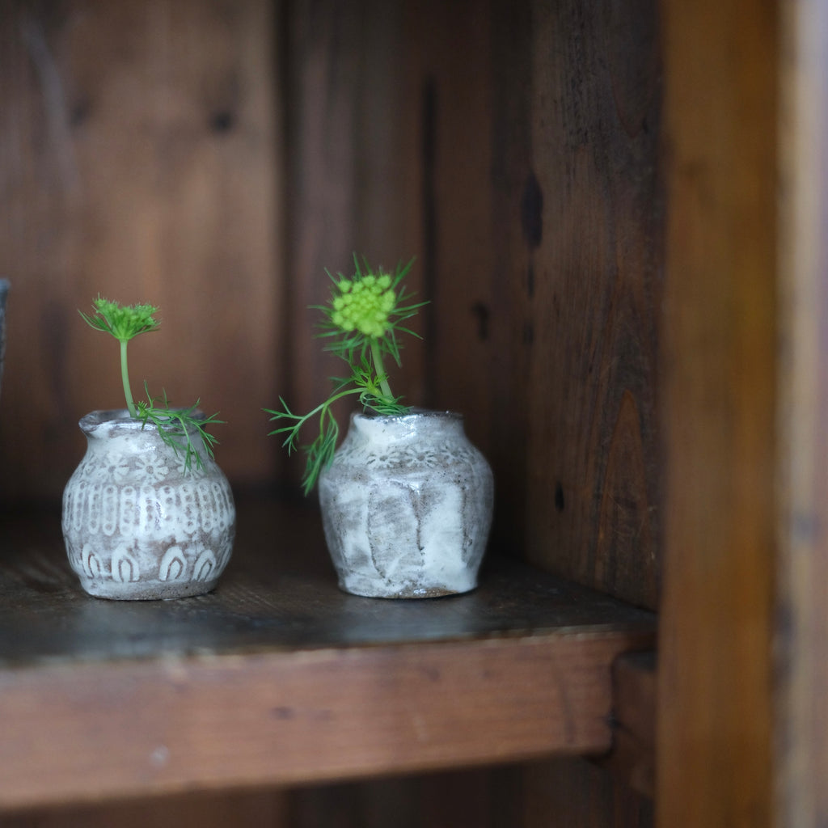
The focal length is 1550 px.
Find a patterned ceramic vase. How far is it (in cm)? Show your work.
Location: (144, 513)
Edges: (84, 417), (196, 594)
Span in the image = sqrt((196 - 84)**2 + (594 - 417)**2) = 209 px
Real span ~ 5.9 cm
Depth = focal length * real span / span in the image = 1550 * 5.9 / 209 = 43.8 cm
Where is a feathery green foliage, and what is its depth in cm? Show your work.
Location: (364, 353)
Edges: (304, 489), (399, 264)
Span in the image = sqrt((399 - 304)**2 + (489 - 264)**2) = 244 px
Real span ~ 7.1 cm
Depth = focal length * real span / span in the image = 1550 * 7.1 / 244 = 45.1 cm
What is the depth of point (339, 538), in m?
0.442
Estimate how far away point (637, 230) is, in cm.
41.8
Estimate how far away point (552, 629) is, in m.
0.396
